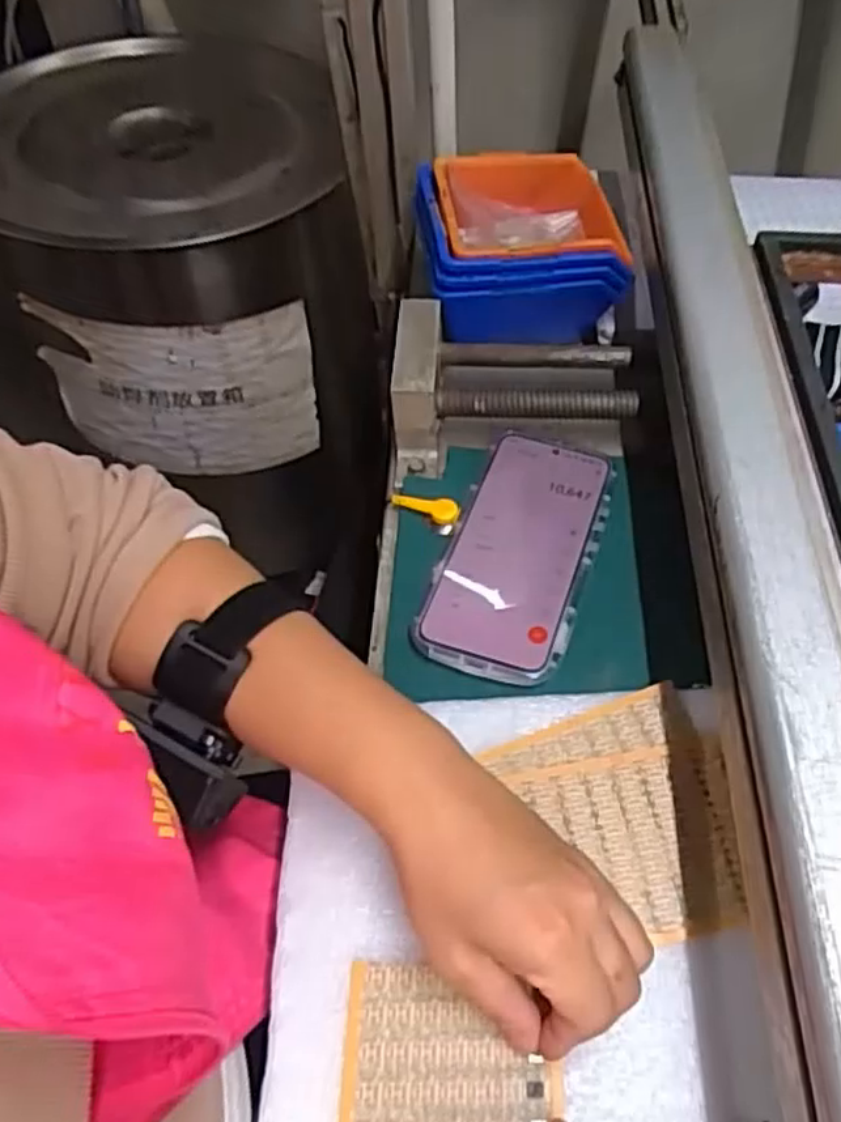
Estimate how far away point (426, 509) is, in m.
0.495
